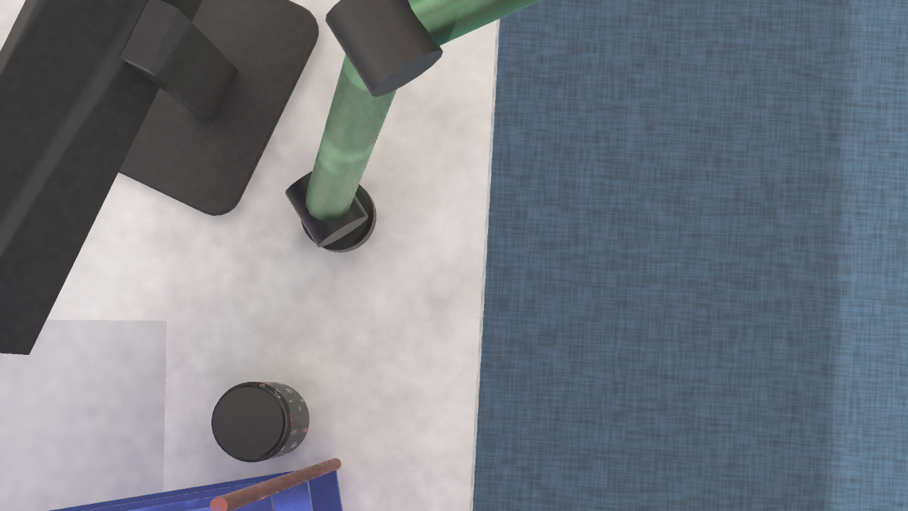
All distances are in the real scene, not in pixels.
The Euclidean distance from point x=218, y=18 to point x=365, y=257 measures 0.27 m.
From where the picture was taken, point x=359, y=187 is about 1.60 m away.
For point x=257, y=498 versus point x=399, y=103, the deeper object is point x=399, y=103.
Looking through the camera, the jar at x=259, y=421 is about 1.48 m away.
